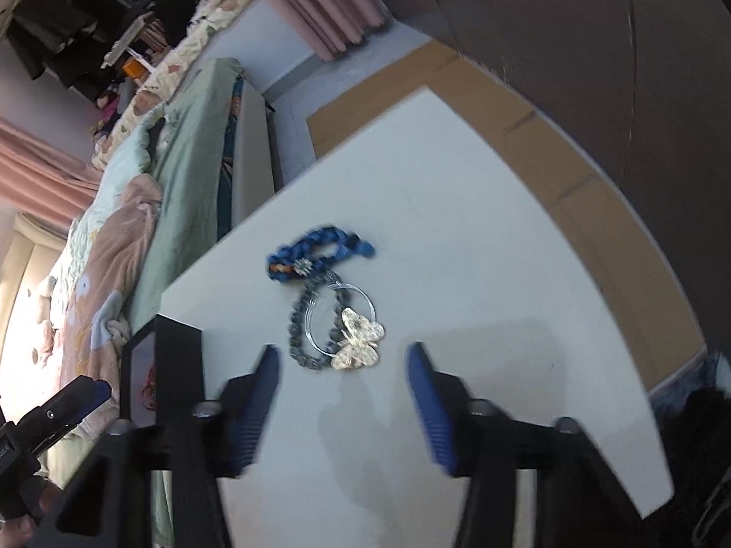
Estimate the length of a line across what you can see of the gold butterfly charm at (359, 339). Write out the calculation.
Physical size ≈ 3.6 cm
Edges: (353, 368), (364, 317)
Apparent size = √((364 − 353)² + (368 − 317)²) = 52 px
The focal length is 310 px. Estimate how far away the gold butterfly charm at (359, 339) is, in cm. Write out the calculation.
Distance from the camera = focal length × physical size ÷ apparent size = 310 × 3.6 ÷ 52 = 21.5 cm
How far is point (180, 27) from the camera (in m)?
1.233
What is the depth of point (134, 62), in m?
1.203
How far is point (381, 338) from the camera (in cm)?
19.8
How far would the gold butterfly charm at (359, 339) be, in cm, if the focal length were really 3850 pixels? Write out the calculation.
Distance from the camera = focal length × physical size ÷ apparent size = 3850 × 3.6 ÷ 52 = 266.5 cm
